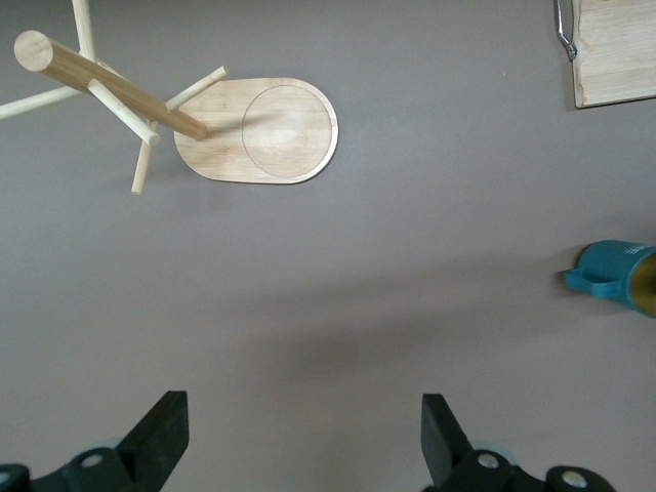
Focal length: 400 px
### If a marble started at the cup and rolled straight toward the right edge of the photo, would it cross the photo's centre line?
no

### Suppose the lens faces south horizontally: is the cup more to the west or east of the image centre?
west

